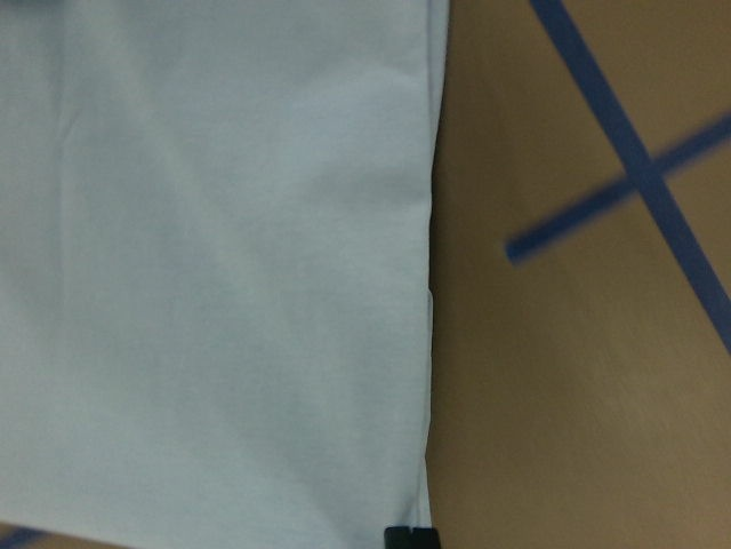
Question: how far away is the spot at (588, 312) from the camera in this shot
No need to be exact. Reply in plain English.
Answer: I'd say 20 cm.

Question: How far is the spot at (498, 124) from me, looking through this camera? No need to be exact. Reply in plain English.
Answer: I'd say 20 cm.

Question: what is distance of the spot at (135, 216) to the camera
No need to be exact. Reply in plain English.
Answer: Roughly 21 cm from the viewpoint.

